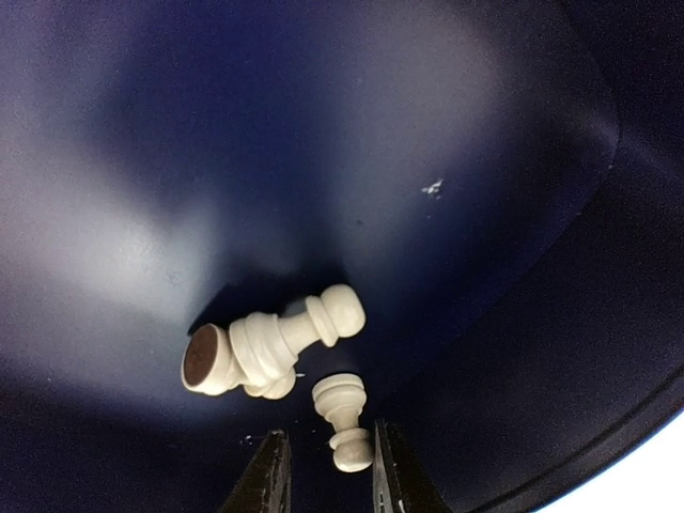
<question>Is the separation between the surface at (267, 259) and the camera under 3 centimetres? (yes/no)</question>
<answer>no</answer>
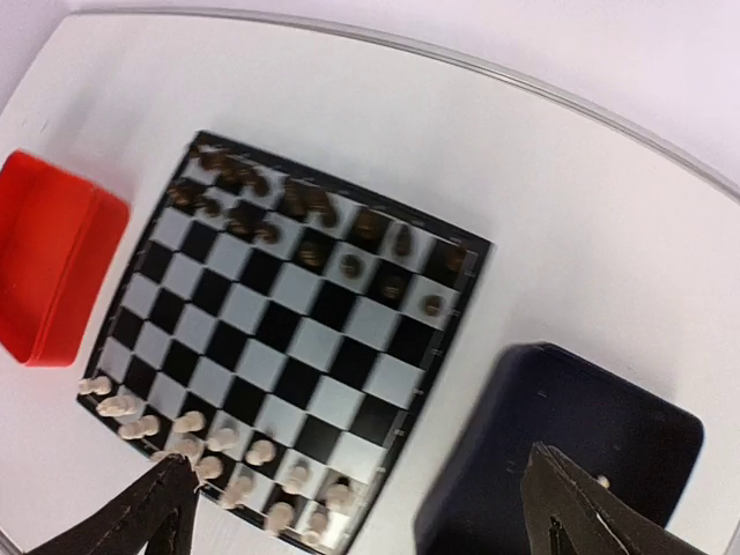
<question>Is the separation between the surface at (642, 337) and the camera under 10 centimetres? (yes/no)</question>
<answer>no</answer>
